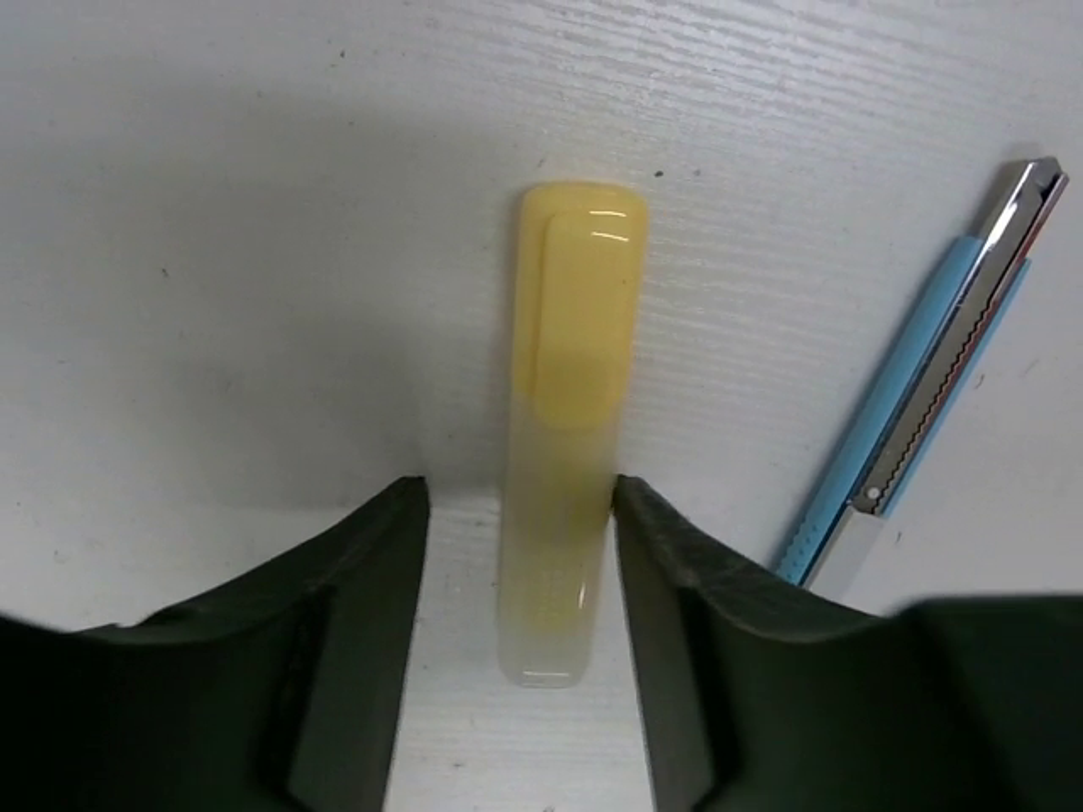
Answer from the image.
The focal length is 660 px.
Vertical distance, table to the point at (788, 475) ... 0.0 centimetres
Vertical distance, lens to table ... 13.3 centimetres
